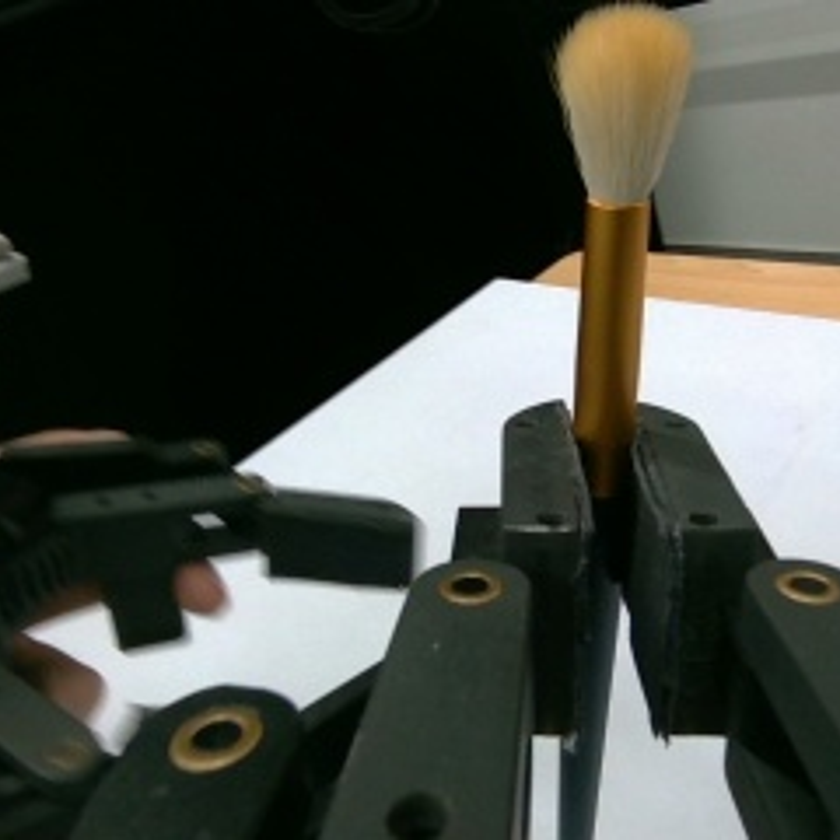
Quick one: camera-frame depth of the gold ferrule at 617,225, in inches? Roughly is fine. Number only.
3
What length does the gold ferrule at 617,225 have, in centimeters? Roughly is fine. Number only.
4
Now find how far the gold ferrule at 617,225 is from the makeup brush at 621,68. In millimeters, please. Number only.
17
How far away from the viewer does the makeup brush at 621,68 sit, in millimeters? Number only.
79
